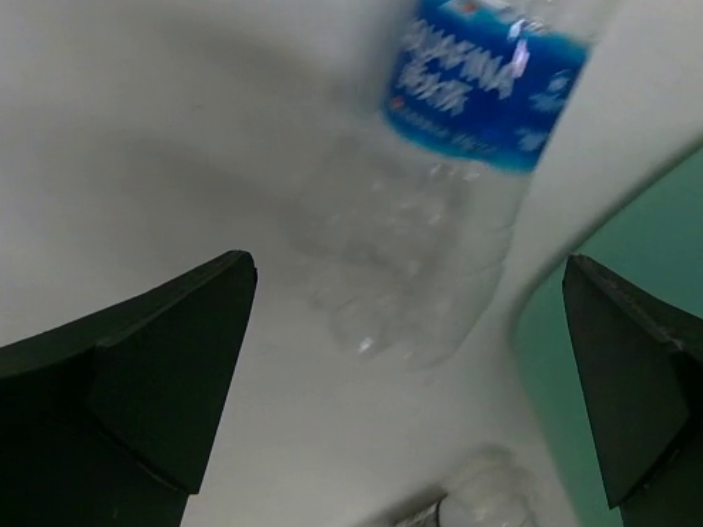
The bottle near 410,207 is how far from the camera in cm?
23.3 cm
